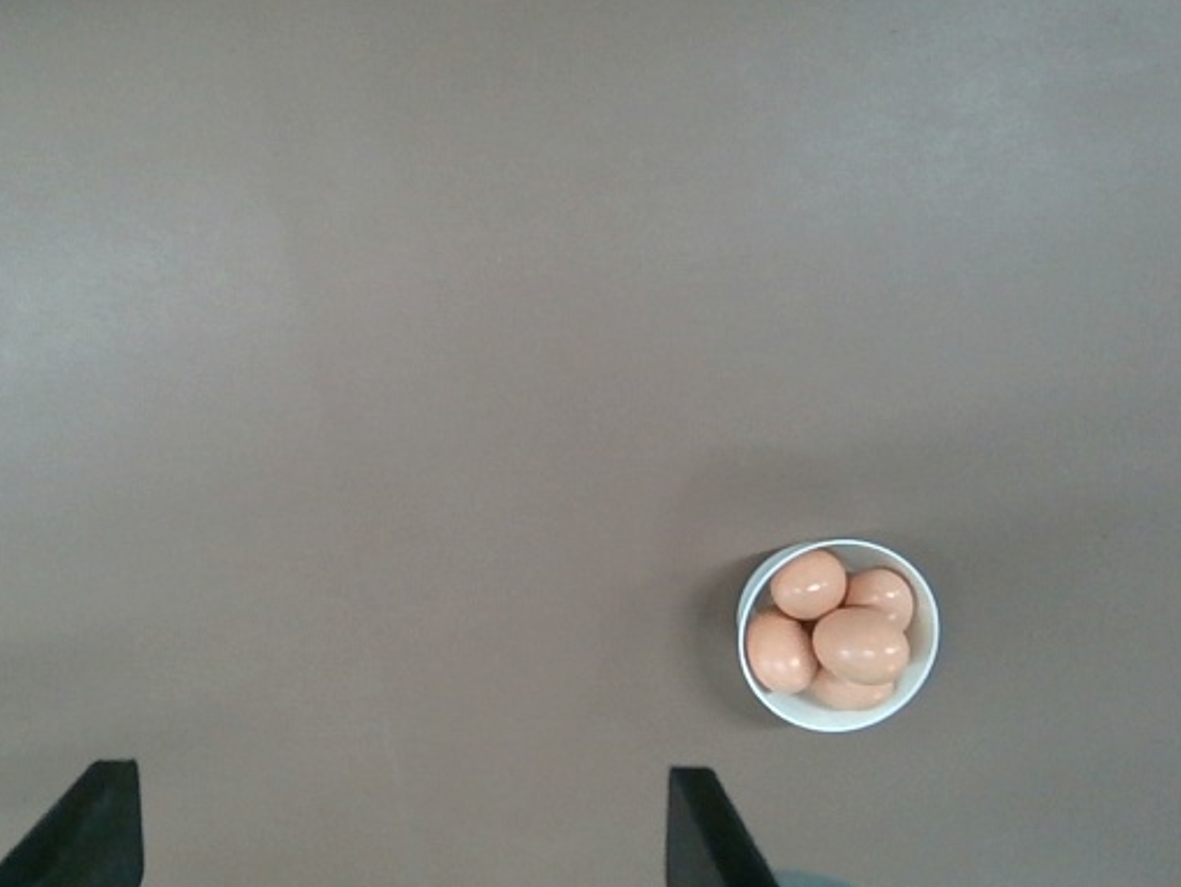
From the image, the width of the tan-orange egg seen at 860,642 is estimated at 5.1 cm.
